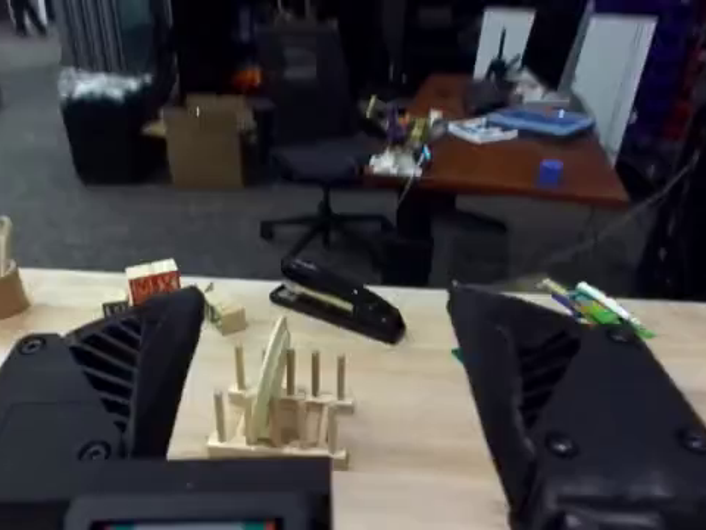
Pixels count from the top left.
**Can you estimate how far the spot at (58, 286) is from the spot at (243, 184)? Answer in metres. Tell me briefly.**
About 2.68 m apart.

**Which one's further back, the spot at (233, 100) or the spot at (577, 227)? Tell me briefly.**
The spot at (233, 100) is more distant.

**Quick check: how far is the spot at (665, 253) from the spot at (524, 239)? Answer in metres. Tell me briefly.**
Looks like 0.63 m.

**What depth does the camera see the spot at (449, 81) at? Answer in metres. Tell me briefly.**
Its depth is about 2.65 m.

